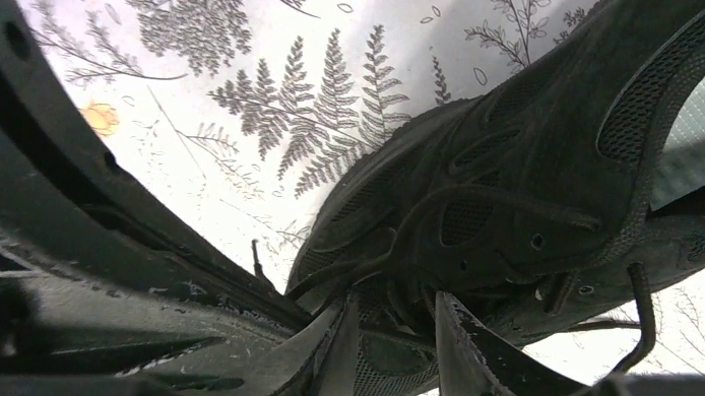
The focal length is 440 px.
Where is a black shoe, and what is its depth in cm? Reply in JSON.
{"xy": [518, 206], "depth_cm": 13.0}
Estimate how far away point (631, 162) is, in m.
0.11
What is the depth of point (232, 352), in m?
0.13
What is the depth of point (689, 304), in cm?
22.8
